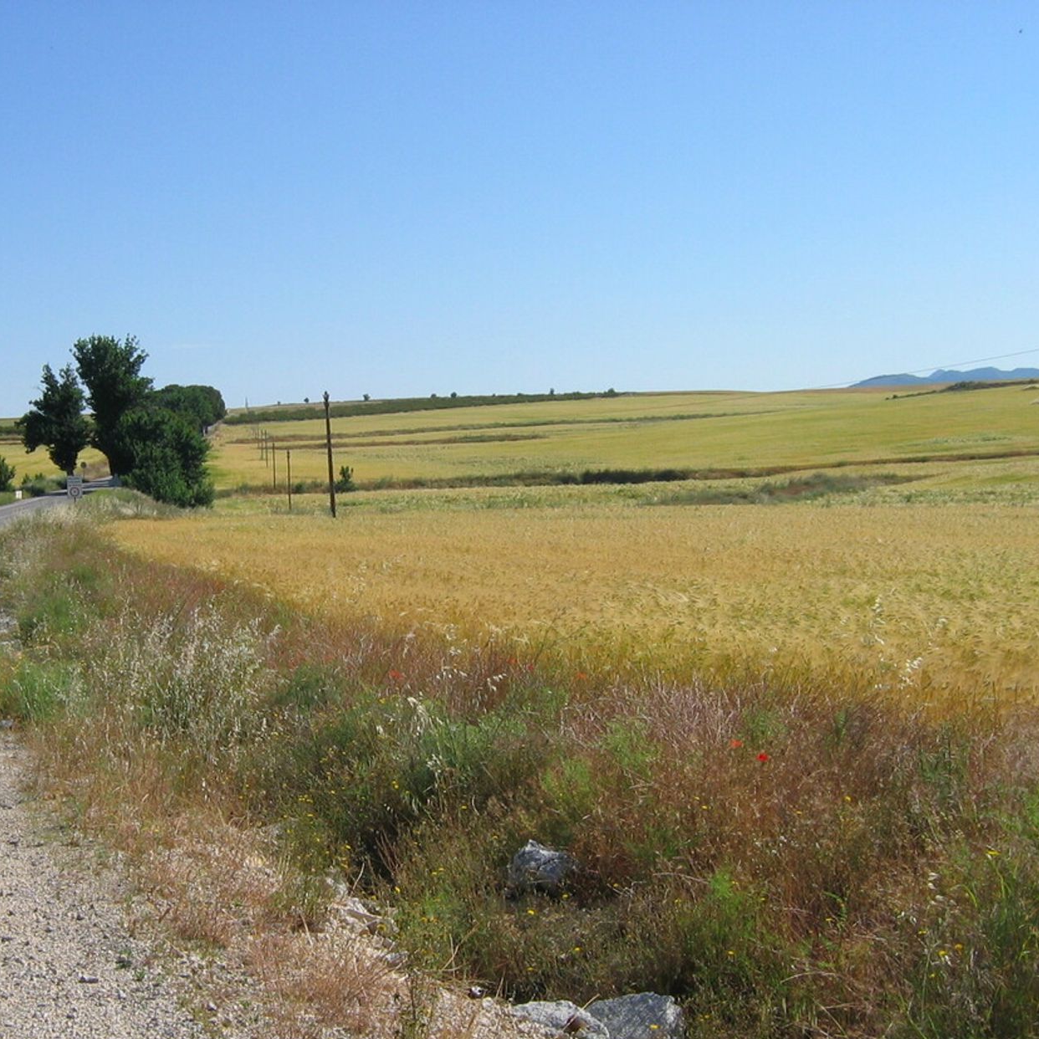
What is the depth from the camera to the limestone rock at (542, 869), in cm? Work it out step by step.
Edges: (508, 866), (577, 866)
Actual size across the line of sight ≈ 35.2 cm
Size in pixels = 577 − 508 = 69 px
Focal length ≈ 1280 px
Distance = focal length × actual size / size in pixels = 1280 × 35.2 / 69 = 653.0 cm
